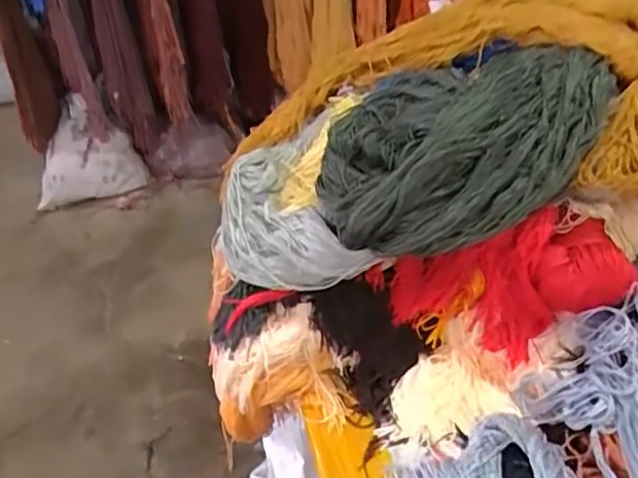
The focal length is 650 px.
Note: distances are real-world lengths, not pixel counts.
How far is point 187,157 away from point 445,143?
2225 millimetres

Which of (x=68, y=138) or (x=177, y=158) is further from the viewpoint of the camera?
(x=177, y=158)

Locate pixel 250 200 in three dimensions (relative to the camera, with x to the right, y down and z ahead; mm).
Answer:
(-64, -36, 601)

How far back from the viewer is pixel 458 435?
21.26 inches

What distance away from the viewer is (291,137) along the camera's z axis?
63.6 cm

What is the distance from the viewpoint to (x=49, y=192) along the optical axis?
269.7cm

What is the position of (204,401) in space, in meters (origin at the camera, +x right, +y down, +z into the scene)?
(-0.266, 0.375, 1.498)

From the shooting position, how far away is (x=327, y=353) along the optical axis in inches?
23.30

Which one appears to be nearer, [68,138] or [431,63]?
[431,63]

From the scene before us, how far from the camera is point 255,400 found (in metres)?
0.610

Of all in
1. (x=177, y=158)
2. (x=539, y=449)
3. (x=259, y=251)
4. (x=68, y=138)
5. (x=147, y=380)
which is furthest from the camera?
(x=177, y=158)

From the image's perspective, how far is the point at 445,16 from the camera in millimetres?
632

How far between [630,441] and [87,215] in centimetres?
217.8

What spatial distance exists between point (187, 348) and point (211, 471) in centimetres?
38.4

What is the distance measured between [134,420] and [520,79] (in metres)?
1.522

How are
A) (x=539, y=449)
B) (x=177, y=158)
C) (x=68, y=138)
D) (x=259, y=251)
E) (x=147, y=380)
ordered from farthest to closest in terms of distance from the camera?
(x=177, y=158) > (x=68, y=138) > (x=147, y=380) > (x=259, y=251) > (x=539, y=449)

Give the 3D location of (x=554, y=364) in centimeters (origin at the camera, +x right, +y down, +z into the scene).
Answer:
(20.9, 11.1, 57.6)

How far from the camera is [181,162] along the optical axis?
264.2 cm

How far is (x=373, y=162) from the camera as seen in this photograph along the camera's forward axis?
0.527 m

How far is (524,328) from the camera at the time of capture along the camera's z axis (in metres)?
0.572

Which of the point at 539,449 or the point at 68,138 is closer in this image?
the point at 539,449

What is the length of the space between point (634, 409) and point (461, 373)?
0.464ft

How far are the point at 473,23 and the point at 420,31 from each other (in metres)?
0.051
